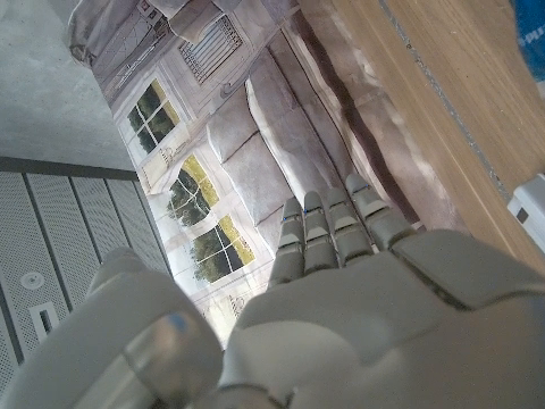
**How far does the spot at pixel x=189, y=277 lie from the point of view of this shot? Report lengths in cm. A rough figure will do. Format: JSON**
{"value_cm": 85}

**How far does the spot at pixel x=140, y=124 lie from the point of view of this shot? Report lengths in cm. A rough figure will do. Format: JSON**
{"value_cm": 95}

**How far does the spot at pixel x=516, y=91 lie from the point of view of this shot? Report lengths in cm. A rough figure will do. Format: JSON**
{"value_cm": 19}

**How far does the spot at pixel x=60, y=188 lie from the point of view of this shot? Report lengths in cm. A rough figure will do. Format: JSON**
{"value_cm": 148}

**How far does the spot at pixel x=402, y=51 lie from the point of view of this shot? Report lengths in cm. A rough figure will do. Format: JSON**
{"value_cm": 38}

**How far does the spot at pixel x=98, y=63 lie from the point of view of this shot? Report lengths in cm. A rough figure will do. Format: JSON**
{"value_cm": 108}

